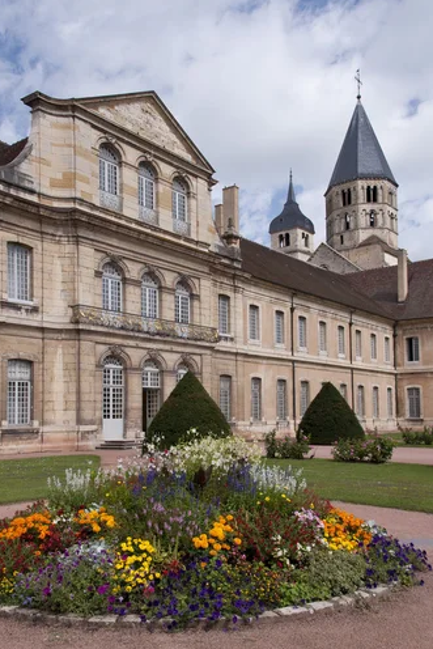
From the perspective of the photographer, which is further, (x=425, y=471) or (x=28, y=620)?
(x=425, y=471)

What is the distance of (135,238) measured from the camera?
76.4 feet

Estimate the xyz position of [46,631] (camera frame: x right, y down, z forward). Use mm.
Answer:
(-1204, 2171, 4745)

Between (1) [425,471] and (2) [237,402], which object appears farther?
(2) [237,402]

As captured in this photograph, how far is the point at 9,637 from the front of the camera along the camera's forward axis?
15.2ft

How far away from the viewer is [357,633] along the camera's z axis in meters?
4.70

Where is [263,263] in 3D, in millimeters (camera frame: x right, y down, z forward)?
(2375, -3071, 33933)

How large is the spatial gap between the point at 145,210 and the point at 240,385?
906 cm

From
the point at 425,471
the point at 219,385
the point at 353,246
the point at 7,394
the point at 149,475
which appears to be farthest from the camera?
the point at 353,246

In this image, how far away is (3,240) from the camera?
64.1ft

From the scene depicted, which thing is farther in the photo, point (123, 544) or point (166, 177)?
point (166, 177)

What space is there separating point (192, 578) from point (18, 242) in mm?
16523

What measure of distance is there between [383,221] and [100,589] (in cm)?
6710

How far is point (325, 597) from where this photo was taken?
17.3ft

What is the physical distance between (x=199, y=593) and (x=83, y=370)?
641 inches

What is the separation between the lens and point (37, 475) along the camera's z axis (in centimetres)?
1349

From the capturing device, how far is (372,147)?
7199 centimetres

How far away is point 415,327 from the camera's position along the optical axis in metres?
42.4

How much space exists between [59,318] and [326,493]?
12.1m

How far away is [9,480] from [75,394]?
8017mm

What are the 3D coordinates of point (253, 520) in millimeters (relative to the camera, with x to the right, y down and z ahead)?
(337, 1798, 6184)

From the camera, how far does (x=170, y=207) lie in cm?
2534

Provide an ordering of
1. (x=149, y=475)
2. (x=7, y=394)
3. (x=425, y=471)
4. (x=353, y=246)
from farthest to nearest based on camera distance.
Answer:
(x=353, y=246)
(x=7, y=394)
(x=425, y=471)
(x=149, y=475)
